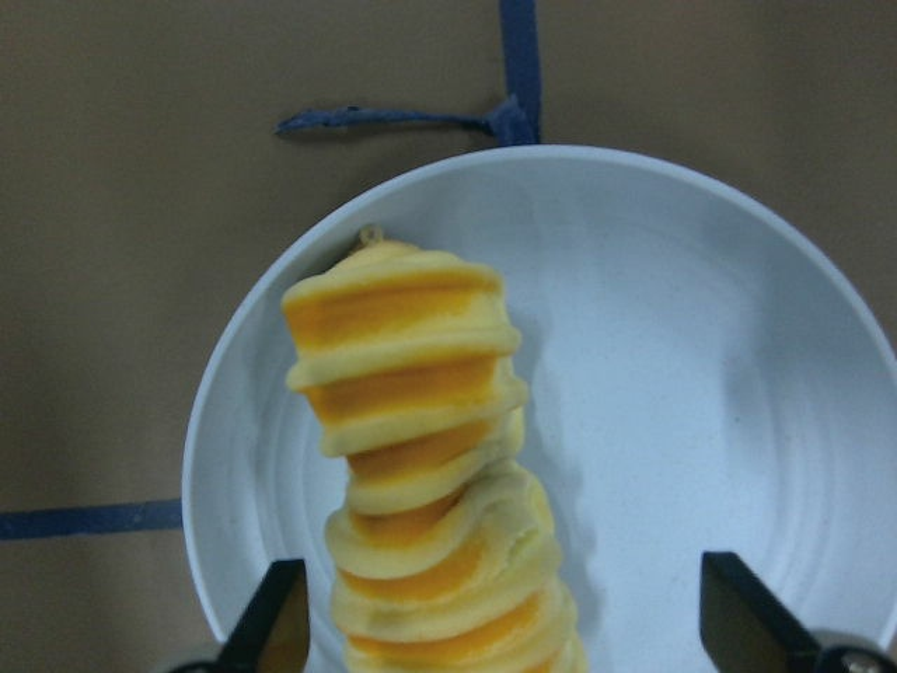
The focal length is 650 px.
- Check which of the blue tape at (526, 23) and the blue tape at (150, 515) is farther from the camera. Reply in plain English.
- Of the blue tape at (526, 23) and the blue tape at (150, 515), the more remote from the camera is the blue tape at (150, 515).
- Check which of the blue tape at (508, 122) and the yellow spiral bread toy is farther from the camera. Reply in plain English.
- Of the blue tape at (508, 122) and the yellow spiral bread toy, the more remote from the camera is the blue tape.
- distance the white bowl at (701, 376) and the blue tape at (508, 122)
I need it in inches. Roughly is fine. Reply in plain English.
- The straight-line distance between the white bowl at (701, 376) and the blue tape at (508, 122) is 4 inches.
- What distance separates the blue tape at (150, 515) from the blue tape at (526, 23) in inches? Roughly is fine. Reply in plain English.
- The blue tape at (150, 515) and the blue tape at (526, 23) are 8 inches apart.
